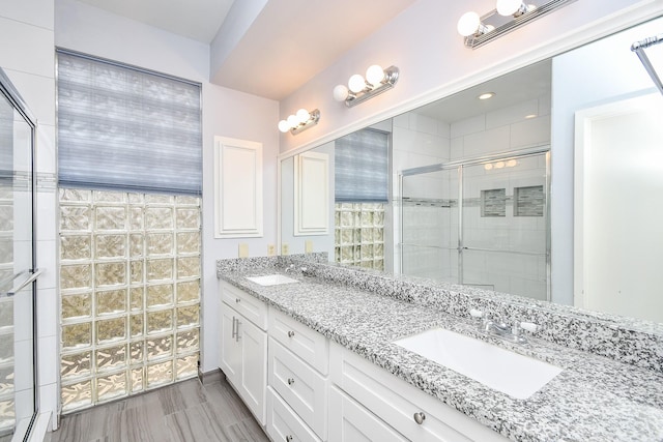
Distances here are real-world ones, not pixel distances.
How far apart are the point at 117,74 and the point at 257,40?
102cm

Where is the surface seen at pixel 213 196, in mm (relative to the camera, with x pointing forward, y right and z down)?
(2385, -900, -190)

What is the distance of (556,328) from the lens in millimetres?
1047

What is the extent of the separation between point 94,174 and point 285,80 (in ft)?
4.67

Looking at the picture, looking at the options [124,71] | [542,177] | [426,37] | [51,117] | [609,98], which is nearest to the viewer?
[609,98]

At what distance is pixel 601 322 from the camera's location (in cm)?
96

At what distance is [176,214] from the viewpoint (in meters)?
2.28

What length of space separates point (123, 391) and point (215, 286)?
89cm

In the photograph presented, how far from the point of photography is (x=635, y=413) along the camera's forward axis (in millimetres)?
679

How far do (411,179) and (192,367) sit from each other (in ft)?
7.03

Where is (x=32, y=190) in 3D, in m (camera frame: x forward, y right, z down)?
(1.70, -1.63, -0.16)

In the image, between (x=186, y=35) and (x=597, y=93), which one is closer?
(x=597, y=93)

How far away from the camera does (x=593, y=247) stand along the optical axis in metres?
1.02

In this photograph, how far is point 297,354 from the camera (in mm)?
1406

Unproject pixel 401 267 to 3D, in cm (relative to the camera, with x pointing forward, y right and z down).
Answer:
(170, 38, 25)

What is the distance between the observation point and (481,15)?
1223 mm

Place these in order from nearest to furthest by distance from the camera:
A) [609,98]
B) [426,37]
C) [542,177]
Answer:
1. [609,98]
2. [542,177]
3. [426,37]

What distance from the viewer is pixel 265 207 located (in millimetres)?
2658

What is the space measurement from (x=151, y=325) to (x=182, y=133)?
140 cm

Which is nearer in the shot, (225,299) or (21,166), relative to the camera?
(21,166)

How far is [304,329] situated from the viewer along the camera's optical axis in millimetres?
1376

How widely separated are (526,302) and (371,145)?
1152mm
